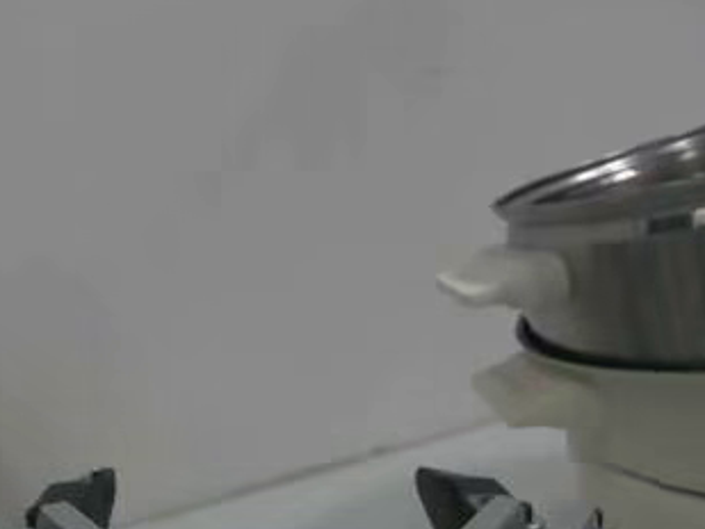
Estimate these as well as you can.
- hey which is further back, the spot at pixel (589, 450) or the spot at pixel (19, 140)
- the spot at pixel (19, 140)
